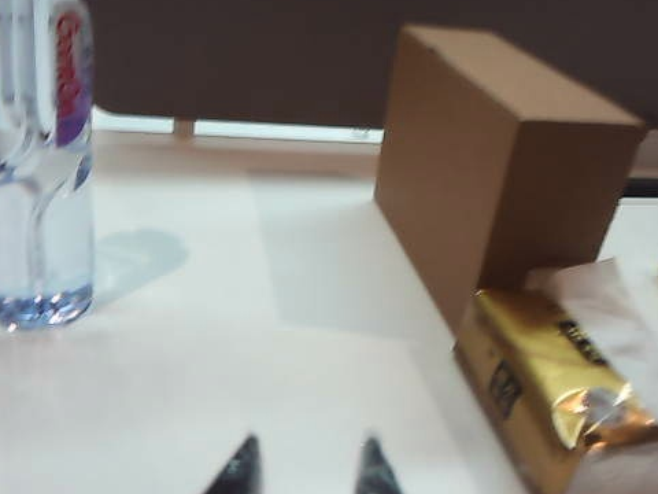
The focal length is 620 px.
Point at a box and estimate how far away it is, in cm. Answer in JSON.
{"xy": [505, 161], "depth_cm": 38.2}
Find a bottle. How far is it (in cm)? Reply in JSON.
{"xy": [26, 32], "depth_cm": 31.3}
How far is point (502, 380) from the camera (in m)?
0.37
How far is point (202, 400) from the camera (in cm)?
36.3
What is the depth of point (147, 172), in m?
0.61
